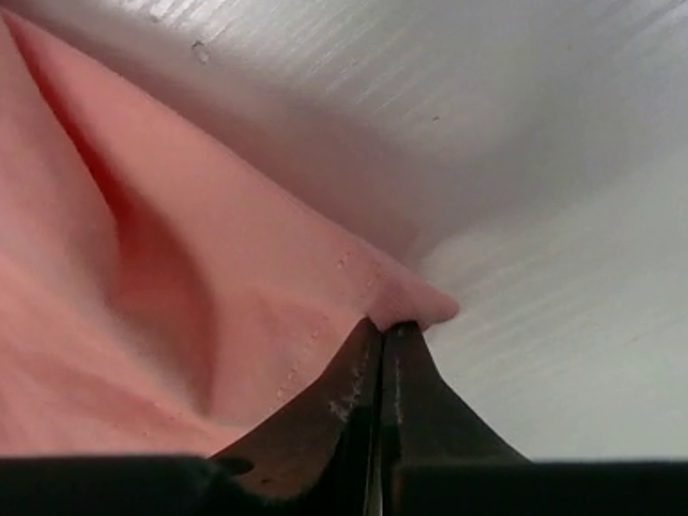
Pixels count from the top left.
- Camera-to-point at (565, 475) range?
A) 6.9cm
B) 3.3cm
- B
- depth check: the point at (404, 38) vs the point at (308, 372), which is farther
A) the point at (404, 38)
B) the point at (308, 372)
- B
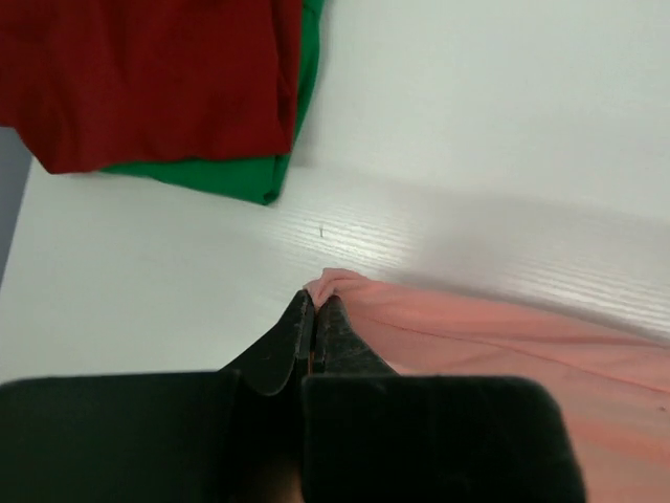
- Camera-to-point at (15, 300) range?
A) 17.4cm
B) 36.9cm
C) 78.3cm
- B
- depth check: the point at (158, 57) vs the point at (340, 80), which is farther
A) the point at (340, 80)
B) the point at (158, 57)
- A
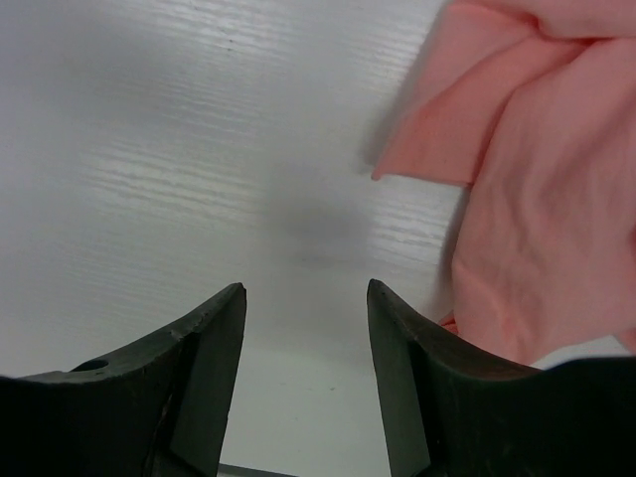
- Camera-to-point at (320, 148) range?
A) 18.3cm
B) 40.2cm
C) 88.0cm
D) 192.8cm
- A
